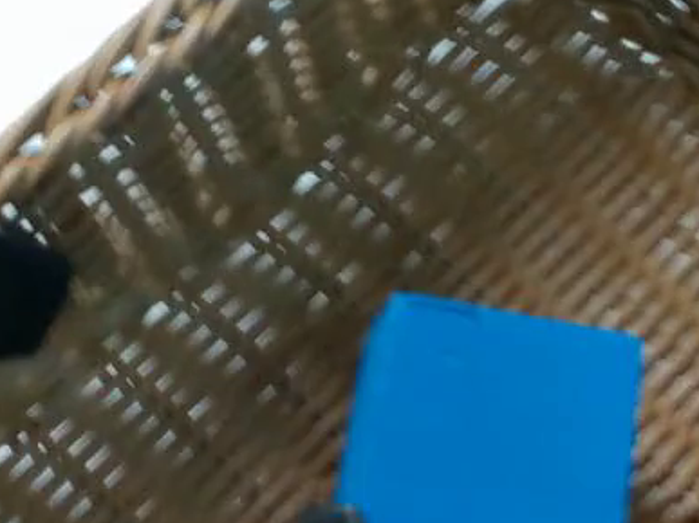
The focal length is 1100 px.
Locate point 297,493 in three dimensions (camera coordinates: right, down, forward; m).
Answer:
(-0.012, 0.053, 0.252)

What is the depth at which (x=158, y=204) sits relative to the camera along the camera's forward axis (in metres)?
0.237

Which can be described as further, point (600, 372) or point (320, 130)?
point (320, 130)

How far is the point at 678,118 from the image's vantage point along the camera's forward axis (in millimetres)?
289

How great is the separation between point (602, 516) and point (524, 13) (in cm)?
14.6

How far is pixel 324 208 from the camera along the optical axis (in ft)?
0.902

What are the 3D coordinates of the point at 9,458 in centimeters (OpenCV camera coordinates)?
(-8.0, 4.7, 25.6)

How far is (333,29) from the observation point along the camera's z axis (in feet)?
0.812

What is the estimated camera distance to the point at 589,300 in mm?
274

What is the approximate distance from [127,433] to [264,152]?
74 mm

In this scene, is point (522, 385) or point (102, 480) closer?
point (522, 385)

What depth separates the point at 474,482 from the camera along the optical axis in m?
0.194

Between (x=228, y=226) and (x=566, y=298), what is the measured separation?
0.278 feet

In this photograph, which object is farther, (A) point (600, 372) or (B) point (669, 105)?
(B) point (669, 105)

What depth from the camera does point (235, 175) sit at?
25.5 centimetres

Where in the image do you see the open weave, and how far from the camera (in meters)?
(262, 348), 0.264 meters

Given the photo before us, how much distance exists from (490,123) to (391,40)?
0.035m

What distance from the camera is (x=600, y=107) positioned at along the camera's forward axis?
0.290m
